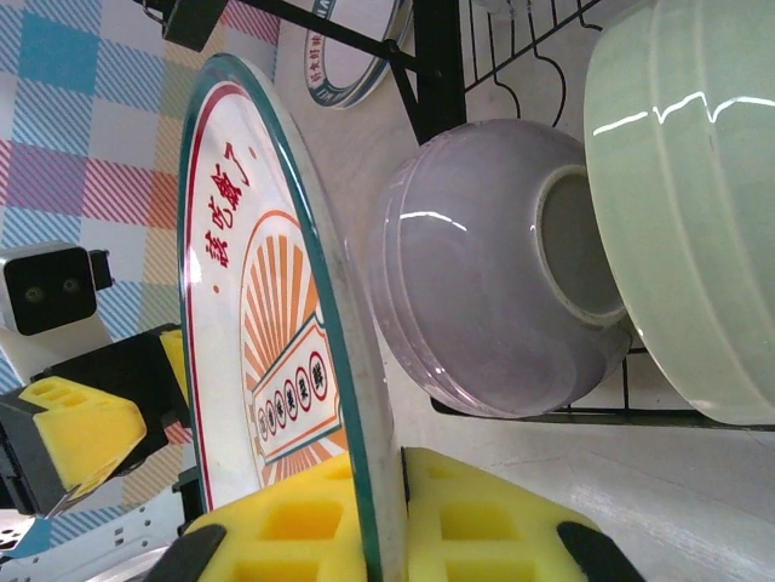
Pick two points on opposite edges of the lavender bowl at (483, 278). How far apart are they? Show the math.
Physical size: about 13.8 cm
Edge pixels: (452, 129), (527, 417)
Size in pixels = sqrt((527 - 452)^2 + (417 - 129)^2) = 298 px
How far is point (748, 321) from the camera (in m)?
0.117
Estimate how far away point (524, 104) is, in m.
0.334
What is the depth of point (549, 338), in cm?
19.8
